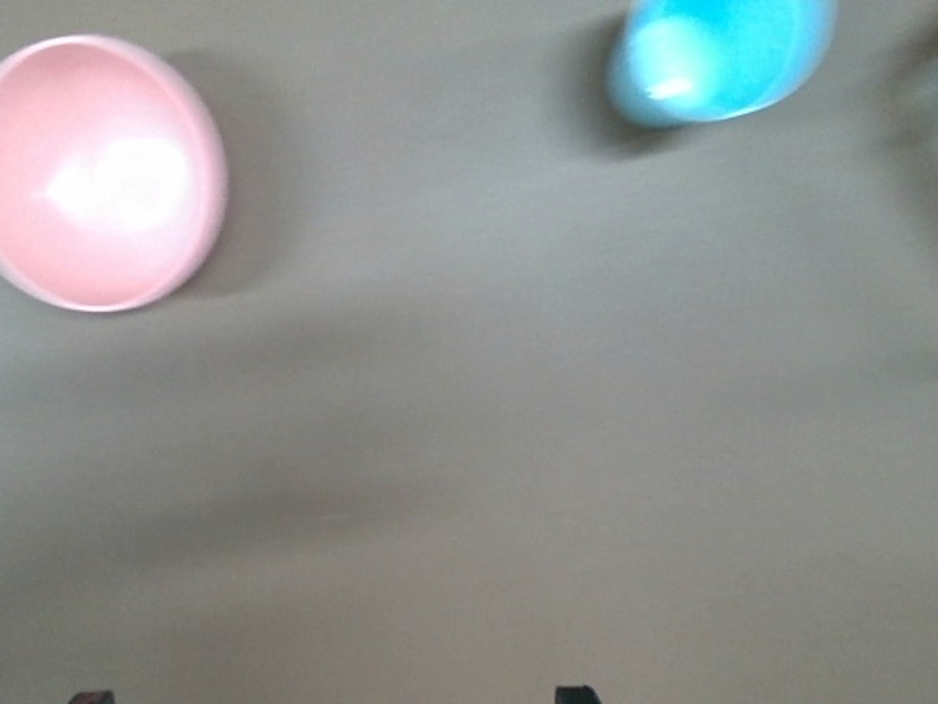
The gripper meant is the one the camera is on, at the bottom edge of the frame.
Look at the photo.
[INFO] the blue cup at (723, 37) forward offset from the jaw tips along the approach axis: 234 mm
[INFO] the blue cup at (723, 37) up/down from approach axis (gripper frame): up: 230 mm
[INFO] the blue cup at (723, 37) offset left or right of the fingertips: right: 182 mm
